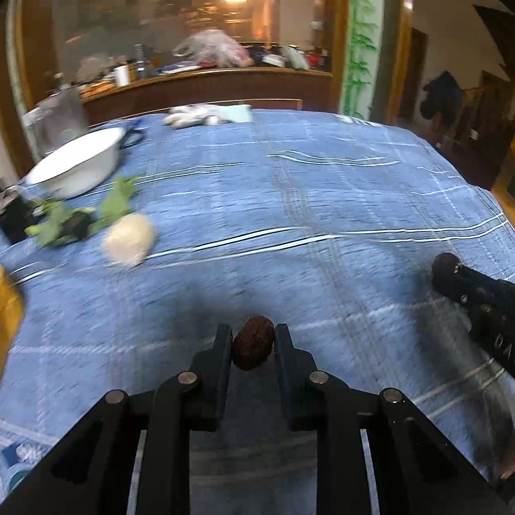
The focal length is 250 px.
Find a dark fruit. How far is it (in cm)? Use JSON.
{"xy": [251, 347], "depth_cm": 11.4}
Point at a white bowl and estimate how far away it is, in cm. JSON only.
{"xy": [80, 165], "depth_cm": 21.3}
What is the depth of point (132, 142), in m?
0.354
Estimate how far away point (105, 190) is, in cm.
25.7
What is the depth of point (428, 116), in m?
2.246
